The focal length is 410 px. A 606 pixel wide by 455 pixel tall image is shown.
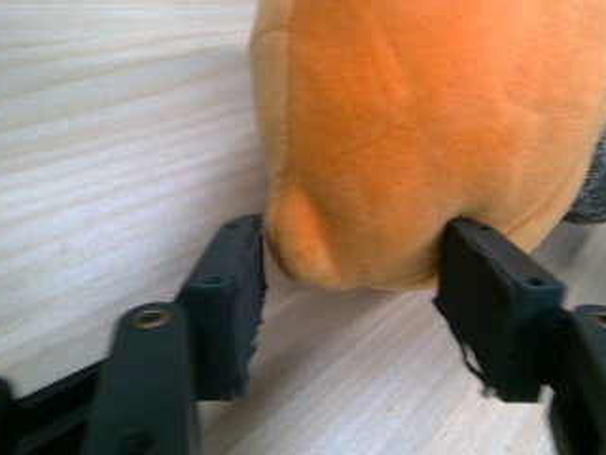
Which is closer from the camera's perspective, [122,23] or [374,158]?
[374,158]

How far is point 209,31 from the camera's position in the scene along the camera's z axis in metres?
0.20

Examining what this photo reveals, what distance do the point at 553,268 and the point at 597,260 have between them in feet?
0.15

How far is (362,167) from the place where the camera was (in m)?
0.08

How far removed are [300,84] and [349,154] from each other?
1.7 centimetres

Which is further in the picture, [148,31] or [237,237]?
[148,31]

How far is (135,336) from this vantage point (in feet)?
0.21

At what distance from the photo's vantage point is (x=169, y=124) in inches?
6.20

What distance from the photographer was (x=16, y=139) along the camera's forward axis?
13.0 centimetres

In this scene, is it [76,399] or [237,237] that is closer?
[76,399]

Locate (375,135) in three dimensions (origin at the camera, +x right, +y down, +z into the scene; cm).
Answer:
(1.4, -1.8, 8.0)

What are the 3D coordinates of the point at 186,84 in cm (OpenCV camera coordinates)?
(-4.8, -6.0, 17.3)

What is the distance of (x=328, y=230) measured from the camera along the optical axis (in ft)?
0.29

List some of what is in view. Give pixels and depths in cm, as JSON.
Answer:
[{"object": "round orange plush toy", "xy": [438, 133], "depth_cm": 8.3}]

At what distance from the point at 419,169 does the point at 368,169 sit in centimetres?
1.0

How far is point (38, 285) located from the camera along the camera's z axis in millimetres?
111

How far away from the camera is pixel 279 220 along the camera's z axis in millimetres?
89

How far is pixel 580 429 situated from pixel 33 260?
0.13 meters
